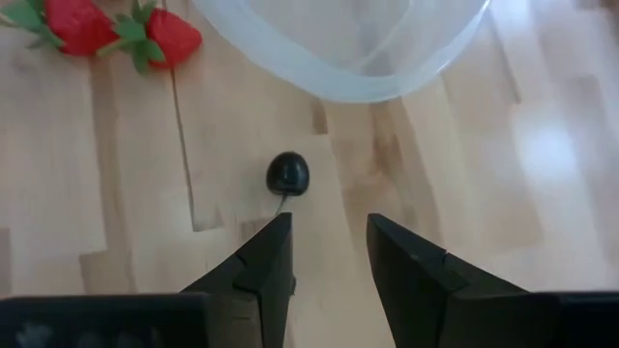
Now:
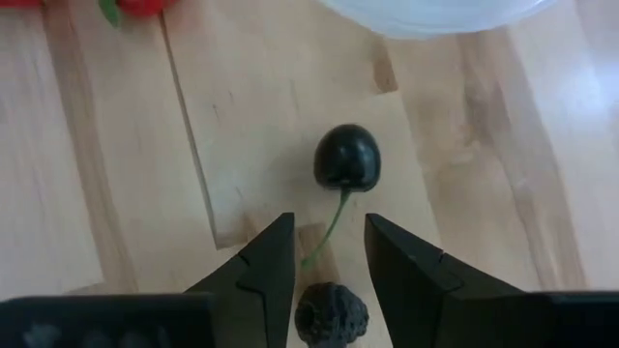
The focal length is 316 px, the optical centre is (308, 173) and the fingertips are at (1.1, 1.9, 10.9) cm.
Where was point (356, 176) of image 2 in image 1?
[293, 186]
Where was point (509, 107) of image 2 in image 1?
[402, 151]
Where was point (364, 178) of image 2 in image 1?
[297, 188]
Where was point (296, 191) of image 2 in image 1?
[252, 194]
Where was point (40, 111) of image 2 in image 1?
[76, 123]
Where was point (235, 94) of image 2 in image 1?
[217, 125]
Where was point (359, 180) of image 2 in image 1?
[294, 189]
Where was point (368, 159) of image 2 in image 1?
[301, 175]
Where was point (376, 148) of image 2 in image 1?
[307, 168]
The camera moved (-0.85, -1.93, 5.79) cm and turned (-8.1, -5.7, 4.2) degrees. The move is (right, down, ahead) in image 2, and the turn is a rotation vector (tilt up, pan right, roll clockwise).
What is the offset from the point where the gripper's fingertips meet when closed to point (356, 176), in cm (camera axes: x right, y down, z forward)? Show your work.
In image 1: (293, 186)
Lens distortion: small
With the camera's turn undone = (293, 186) rotated by (8.1, 5.7, -4.2) degrees = (324, 141)
Shift in y = 141 - 176 = -35 px
Pixels from centre = 141 - 173 = -32 px
Depth = (focal length * move down - pixels from centre * move ahead) / shift = (316 * (-1.93) - (-32) * 5.79) / (-35) = (-609.88 - (-185.28)) / (-35) = -424.6 / (-35) = 12.1 cm
Right of the camera = (x - centre x) * depth / focal length = (356 - 308) * 12.1 / 316 = 1.8 cm
Down from the camera = (y - centre y) * depth / focal length = (176 - 173) * 12.1 / 316 = 0.1 cm
Offset = (right, down, depth) - fingertips = (1.8, 0.1, 12.1) - (1.1, 1.9, 10.9) = (0.7, -1.8, 1.2) cm
Between the fingers? no
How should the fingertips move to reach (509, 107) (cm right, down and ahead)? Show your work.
In image 1: (402, 151)
Lens distortion: small
With the camera's turn undone = (402, 151) rotated by (8.1, 5.7, -4.2) degrees = (436, 95)
Shift in x = 436 - 509 = -73 px
Pixels from centre = 436 - 308 = 128 px
Depth = (focal length * move right - pixels from centre * move ahead) / shift = (316 * (-0.85) - 128 * 5.79) / (-73) = (-268.6 - 741.12) / (-73) = -1009.72 / (-73) = 13.8 cm
Right of the camera = (x - centre x) * depth / focal length = (509 - 308) * 13.8 / 316 = 8.8 cm
Down from the camera = (y - centre y) * depth / focal length = (107 - 173) * 13.8 / 316 = -2.9 cm
Offset = (right, down, depth) - fingertips = (8.8, -2.9, 13.8) - (1.1, 1.9, 10.9) = (7.7, -4.8, 2.9) cm
Between the fingers? no
